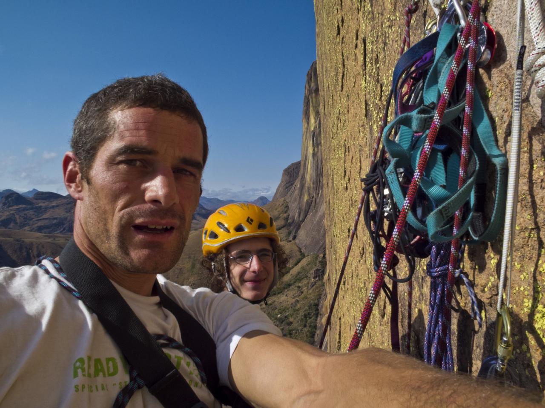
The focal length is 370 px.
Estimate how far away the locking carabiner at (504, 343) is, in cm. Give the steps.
Opposite edges: (503, 305), (503, 373)
Actual size ~ 5.9 cm
Apparent size = 373 - 305 = 68 px
Depth = focal length * actual size / apparent size = 370 * 5.9 / 68 = 32.1 cm
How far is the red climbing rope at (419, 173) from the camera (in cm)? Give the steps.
Opposite edges: (478, 0), (350, 351)
Actual size ~ 38.5 cm
Apparent size = sqrt((478 - 350)**2 + (351 - 0)**2) = 374 px
Depth = focal length * actual size / apparent size = 370 * 38.5 / 374 = 38.1 cm
